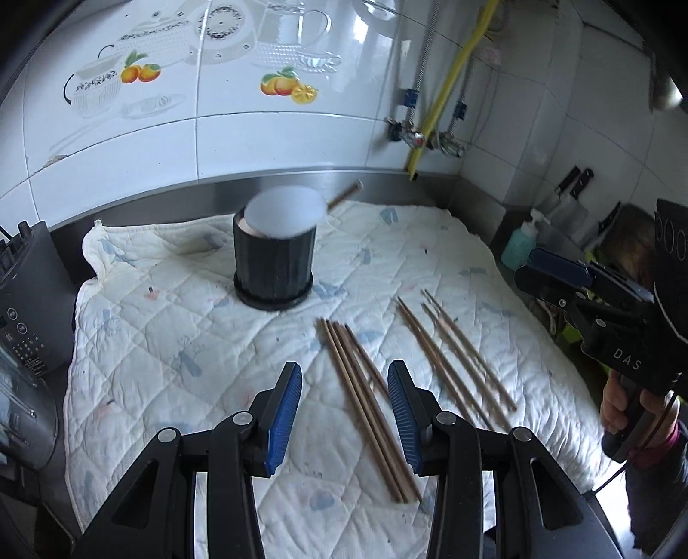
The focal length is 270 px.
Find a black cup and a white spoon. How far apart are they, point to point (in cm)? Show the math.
Black cup: at (274, 267), depth ≈ 30.5 cm
White spoon: at (284, 212), depth ≈ 21.2 cm
Gap across the image ≈ 4.8 cm
Depth gap = 30.5 − 21.2 = 9.3 cm
Straight-line distance = √(gap across the image² + depth gap²) = √(4.8² + 9.3²) = 10.5 cm
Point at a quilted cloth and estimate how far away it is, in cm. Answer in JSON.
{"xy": [172, 327], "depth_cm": 29.0}
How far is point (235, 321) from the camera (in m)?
0.32
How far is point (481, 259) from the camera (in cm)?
53.2
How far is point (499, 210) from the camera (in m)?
0.57
